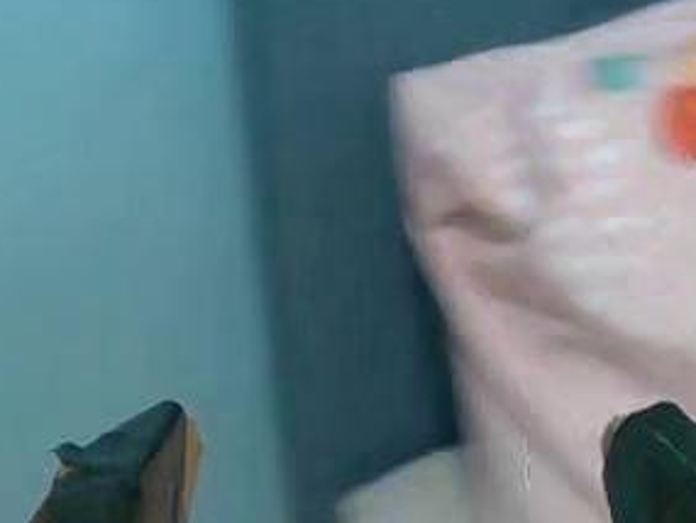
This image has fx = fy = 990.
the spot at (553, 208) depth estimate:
543 millimeters
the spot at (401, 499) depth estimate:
724 millimeters
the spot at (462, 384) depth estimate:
578 millimeters
